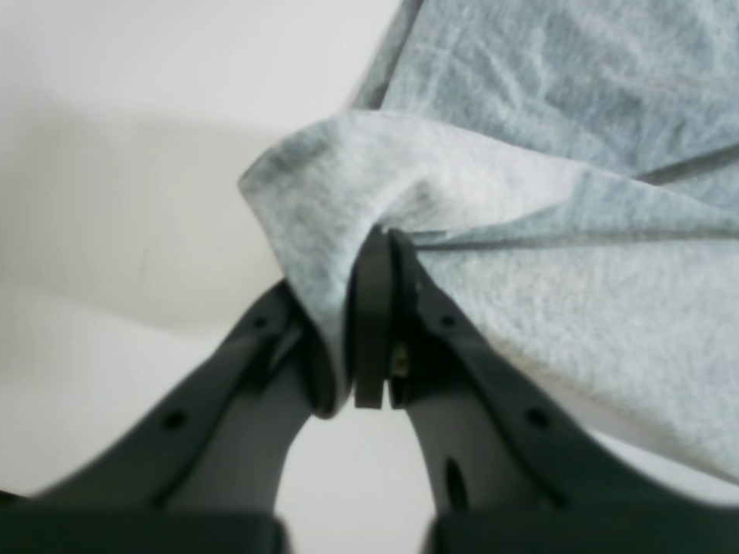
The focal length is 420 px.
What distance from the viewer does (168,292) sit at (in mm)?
200

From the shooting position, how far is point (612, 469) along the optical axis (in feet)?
0.178

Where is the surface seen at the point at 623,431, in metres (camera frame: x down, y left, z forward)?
(0.068, -0.111, 0.184)

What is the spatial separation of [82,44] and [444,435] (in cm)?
25.5

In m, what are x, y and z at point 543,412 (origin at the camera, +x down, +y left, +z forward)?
(0.021, -0.026, 0.064)

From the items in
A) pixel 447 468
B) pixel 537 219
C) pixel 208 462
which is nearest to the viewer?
pixel 208 462

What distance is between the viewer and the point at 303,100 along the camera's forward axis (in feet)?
0.677

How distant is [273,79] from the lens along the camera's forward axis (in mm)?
208

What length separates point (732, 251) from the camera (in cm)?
18.9

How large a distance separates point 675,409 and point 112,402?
0.840 ft

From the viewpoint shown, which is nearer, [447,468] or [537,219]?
[447,468]

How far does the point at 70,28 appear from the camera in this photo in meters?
0.211

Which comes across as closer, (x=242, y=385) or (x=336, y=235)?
(x=242, y=385)

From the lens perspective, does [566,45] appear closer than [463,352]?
No

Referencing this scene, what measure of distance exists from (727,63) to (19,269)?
0.363m

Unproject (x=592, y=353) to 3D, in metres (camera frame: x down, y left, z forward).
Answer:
(0.033, -0.097, 0.183)

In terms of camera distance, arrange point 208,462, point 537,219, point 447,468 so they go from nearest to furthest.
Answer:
point 208,462 → point 447,468 → point 537,219

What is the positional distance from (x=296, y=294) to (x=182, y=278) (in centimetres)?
12.9

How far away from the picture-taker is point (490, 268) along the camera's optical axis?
7.19 inches

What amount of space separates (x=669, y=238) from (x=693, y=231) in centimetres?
1.2

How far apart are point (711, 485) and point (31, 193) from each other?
34.5cm

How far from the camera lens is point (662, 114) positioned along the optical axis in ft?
0.660

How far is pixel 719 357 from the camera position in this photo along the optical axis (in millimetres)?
184
